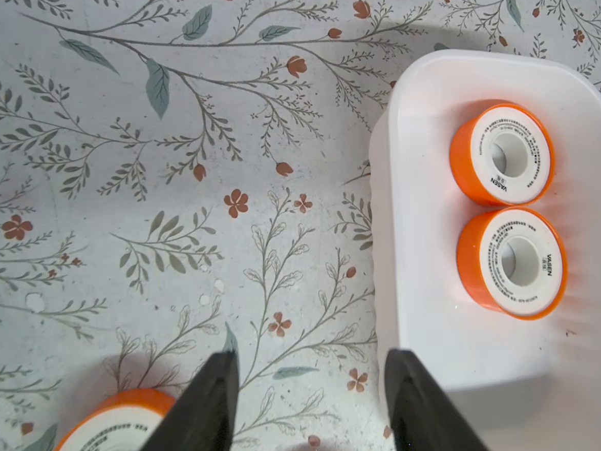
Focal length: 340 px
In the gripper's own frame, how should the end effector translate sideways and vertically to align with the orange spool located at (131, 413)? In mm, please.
99 to the left, 97 down
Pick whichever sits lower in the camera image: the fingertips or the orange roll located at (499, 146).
The fingertips.
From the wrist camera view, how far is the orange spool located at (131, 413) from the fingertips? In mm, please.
146
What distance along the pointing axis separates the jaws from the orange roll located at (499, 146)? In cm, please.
17.5
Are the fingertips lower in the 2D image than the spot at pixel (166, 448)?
No.
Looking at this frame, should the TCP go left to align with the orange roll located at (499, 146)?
No.
